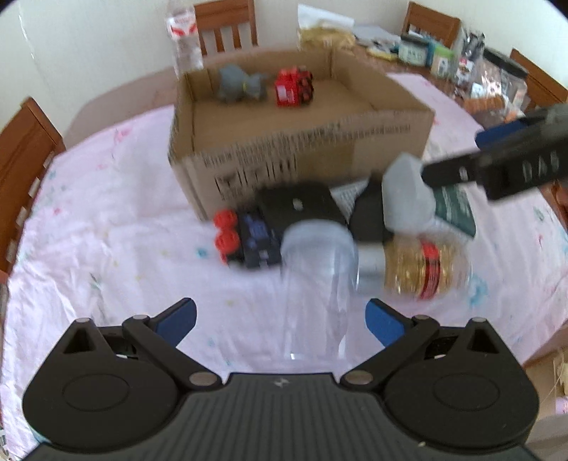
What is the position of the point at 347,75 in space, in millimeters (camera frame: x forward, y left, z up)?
(345, -102, 253)

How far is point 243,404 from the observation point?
1.96 inches

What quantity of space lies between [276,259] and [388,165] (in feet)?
0.51

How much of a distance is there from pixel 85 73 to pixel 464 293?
1547 mm

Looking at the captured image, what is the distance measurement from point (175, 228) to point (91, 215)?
0.416ft

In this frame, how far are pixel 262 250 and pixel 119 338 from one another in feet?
0.42

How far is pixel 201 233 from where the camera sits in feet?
0.78

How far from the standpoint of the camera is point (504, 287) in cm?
18.3

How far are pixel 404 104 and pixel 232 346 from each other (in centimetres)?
29.8

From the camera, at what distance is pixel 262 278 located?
0.687 ft

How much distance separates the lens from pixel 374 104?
30.9cm

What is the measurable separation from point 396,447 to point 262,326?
15.9cm

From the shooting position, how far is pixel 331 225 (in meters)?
0.18

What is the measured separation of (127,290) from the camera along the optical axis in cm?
20.5

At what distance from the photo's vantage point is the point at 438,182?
0.457ft

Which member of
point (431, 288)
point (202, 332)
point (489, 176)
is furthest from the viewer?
point (202, 332)

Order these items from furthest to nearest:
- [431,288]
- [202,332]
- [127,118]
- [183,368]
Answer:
[127,118], [202,332], [431,288], [183,368]

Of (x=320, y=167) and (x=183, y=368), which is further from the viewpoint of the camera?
(x=320, y=167)

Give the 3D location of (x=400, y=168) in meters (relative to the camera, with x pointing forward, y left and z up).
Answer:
(0.194, -0.097, 0.057)

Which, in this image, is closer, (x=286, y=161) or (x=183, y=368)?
(x=183, y=368)

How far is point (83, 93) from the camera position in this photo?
90.5 cm

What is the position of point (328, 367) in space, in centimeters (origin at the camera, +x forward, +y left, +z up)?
(16.8, -3.3, -9.0)
